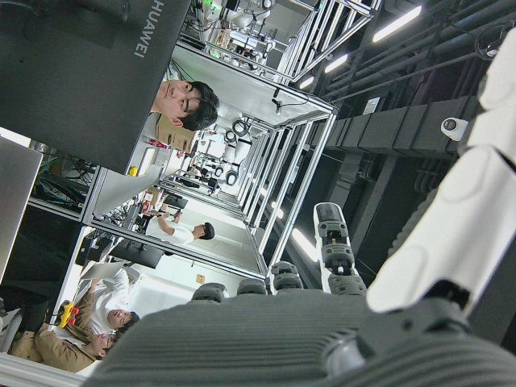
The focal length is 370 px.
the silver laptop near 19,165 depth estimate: 31.3 in
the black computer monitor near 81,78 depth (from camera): 27.0 in
